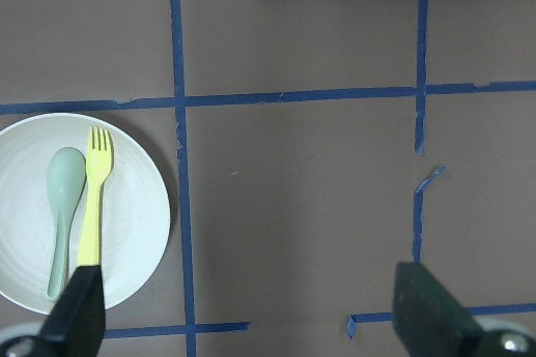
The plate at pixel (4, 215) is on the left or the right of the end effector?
Left, judging by the image.

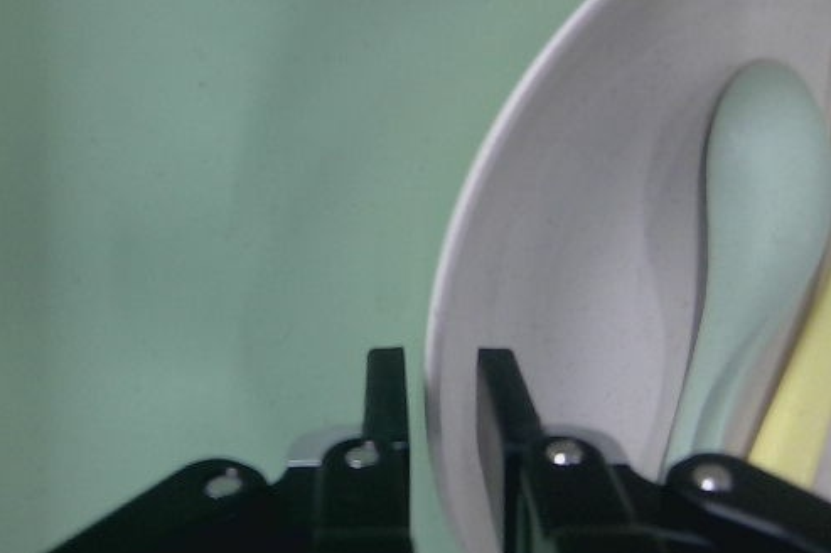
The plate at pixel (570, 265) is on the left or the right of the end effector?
Right, judging by the image.

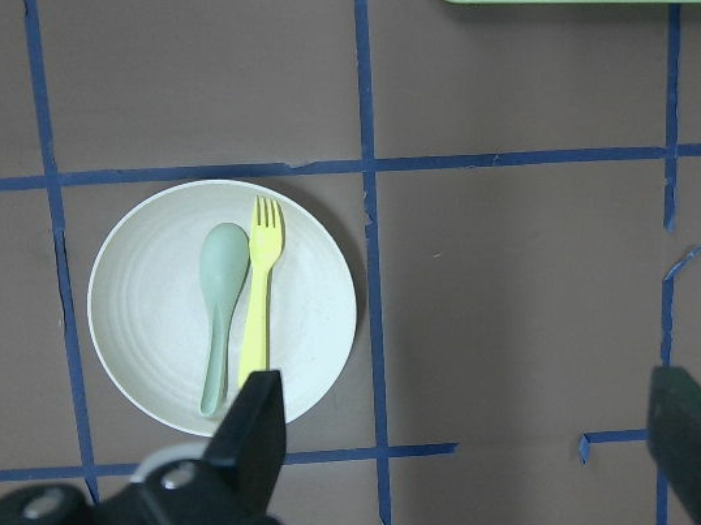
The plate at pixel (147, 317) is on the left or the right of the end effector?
Left, judging by the image.

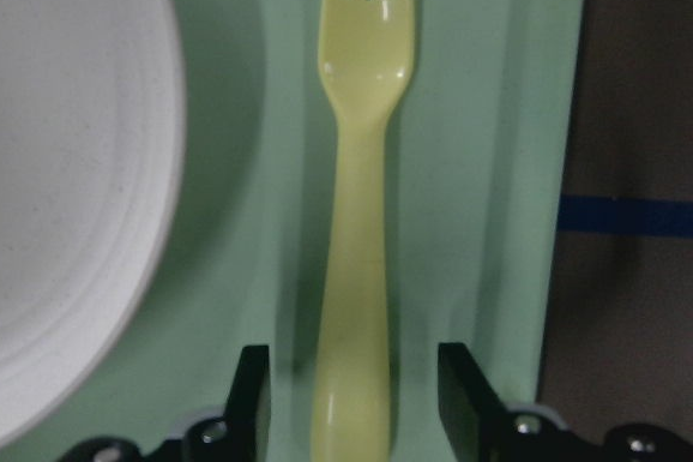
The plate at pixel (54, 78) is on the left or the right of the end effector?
Left, judging by the image.

